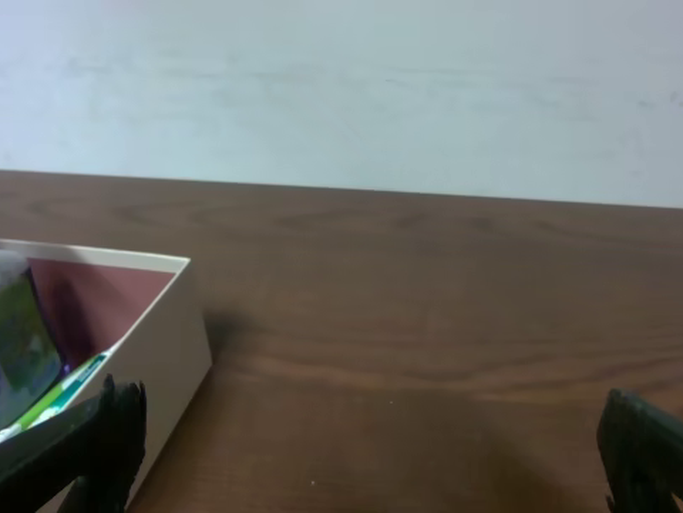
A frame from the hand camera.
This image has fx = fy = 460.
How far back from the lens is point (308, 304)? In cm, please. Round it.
I'd estimate 40 centimetres.

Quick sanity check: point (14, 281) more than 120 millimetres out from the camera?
Yes.

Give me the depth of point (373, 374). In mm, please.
It's about 330 millimetres away.

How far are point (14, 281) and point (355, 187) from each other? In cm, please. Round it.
Somewhere around 41 centimetres.

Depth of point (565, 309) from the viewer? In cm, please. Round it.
Roughly 39 centimetres from the viewpoint.

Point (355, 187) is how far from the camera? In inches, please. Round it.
24 inches from the camera.

